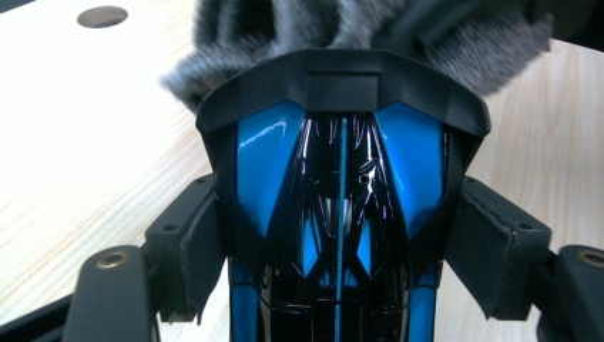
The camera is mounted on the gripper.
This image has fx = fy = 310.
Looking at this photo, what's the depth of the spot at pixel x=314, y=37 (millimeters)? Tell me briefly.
I'd say 95 millimeters.
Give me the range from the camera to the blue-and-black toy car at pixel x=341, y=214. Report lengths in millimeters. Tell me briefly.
73 millimeters from the camera.
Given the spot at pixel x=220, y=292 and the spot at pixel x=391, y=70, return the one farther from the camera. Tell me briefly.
The spot at pixel x=220, y=292 sits farther back.
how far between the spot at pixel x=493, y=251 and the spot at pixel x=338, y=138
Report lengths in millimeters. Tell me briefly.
Just about 40 millimeters.
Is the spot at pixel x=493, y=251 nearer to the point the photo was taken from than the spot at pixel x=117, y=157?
yes
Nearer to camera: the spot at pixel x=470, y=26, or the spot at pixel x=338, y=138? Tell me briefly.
It's the spot at pixel x=338, y=138.
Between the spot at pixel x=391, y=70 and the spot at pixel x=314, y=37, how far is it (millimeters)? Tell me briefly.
Looks like 36 millimeters.
